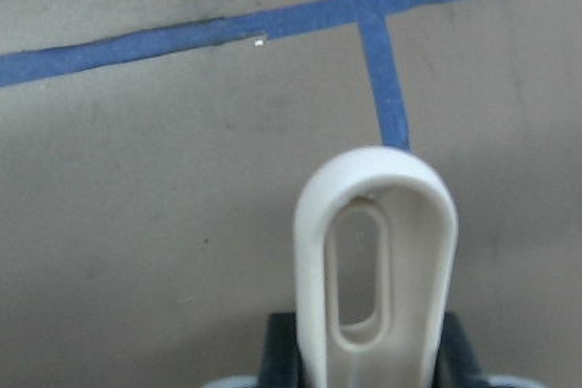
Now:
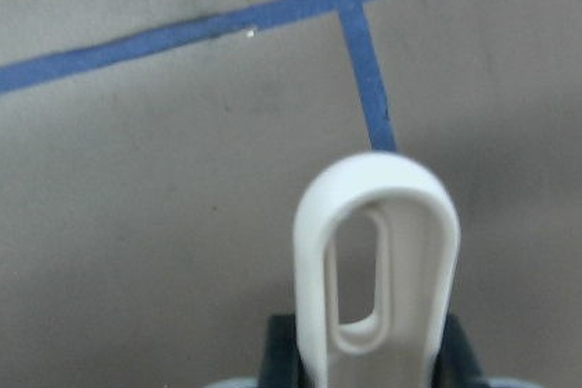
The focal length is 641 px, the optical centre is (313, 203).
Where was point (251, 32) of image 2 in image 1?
[260, 41]
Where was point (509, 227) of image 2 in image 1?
[535, 271]
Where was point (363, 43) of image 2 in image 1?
[384, 60]
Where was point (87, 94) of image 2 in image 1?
[62, 102]
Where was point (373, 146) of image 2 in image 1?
hidden
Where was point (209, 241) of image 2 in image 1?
[198, 280]
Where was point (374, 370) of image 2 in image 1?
moved
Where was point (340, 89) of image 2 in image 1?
[356, 109]
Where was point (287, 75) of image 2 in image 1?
[298, 91]
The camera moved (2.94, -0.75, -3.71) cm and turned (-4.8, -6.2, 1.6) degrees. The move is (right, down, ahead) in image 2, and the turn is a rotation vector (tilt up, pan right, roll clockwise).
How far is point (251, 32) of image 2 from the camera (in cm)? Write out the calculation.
Same point in image 1: (260, 41)
Lens distortion: small
Without the rotation = (260, 41) rotated by (4.8, 6.2, -1.6) degrees = (324, -16)
Shift in x = 324 - 251 = 73 px
Pixels from centre = 324 - 313 = 11 px
Depth = (focal length · move right - pixels from centre · move ahead) / shift = (641 · 2.94 - 11 · (-3.71)) / 73 = (1884.54 - (-40.81)) / 73 = 1925.35 / 73 = 26.4 cm
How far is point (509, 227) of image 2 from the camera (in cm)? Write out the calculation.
Same point in image 1: (535, 271)
Lens distortion: small
Without the rotation = (535, 271) rotated by (4.8, 6.2, -1.6) degrees = (616, 211)
Shift in x = 616 - 509 = 107 px
Pixels from centre = 616 - 313 = 303 px
Depth = (focal length · move right - pixels from centre · move ahead) / shift = (641 · 2.94 - 303 · (-3.71)) / 107 = (1884.54 - (-1124.13)) / 107 = 3008.67 / 107 = 28.1 cm
